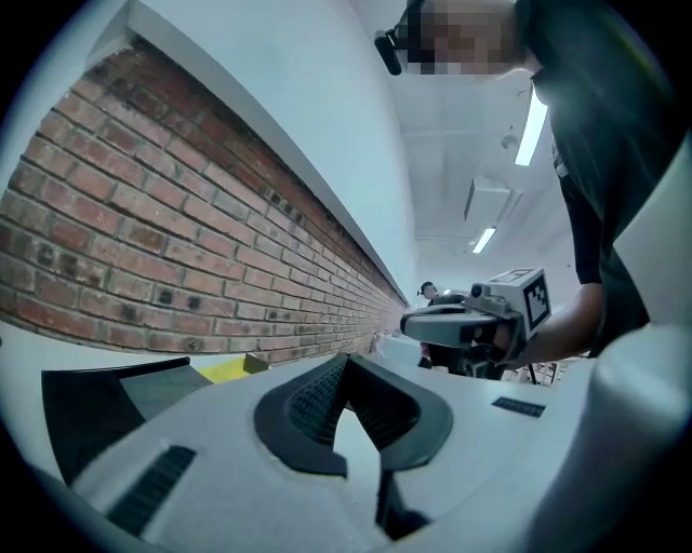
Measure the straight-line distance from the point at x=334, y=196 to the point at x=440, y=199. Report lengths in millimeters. 2756 millimeters
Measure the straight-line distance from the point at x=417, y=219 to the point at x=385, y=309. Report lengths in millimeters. 2215 millimeters
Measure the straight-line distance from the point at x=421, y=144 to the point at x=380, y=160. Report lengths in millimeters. 1271 millimeters
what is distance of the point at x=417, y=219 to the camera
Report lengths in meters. 3.290 meters
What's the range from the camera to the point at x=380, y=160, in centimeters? 104.2 centimeters
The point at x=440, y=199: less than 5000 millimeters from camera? yes
